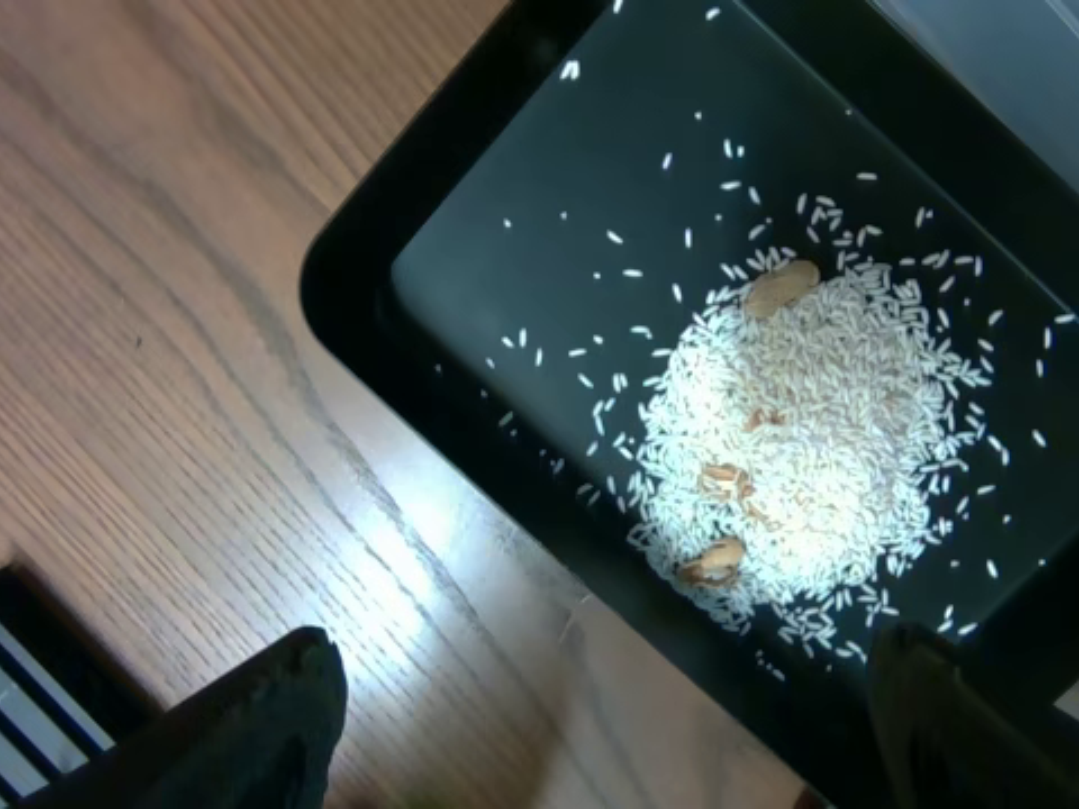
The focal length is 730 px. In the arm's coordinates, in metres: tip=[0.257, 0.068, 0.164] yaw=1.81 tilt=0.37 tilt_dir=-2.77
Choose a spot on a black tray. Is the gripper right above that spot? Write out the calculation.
Black tray: pixel (805, 82)
Where the gripper would land: (619, 454)
Offset right in the picture ≈ 0.062 m
Offset up in the picture ≈ 0.130 m
Picture right, in the arm's axes = (cos(yaw), sin(yaw)) = (cos(1.81), sin(1.81)) = (-0.237, 0.972)
Picture up, in the arm's axes = (-sin(yaw), cos(yaw)) = (-0.972, -0.237)
Move = offset right × picture right + offset up × picture up = 0.062 × (-0.237, 0.972) + 0.130 × (-0.972, -0.237) = (-0.141, 0.029) m
Target = tip + move = (0.257, 0.068) + (-0.141, 0.029) = (0.116, 0.097) m
Length of the move = √((-0.141)² + 0.029²) = 0.144 m
Lined up (within 0.02 m)? 0.144 ≥ 0.02, so no
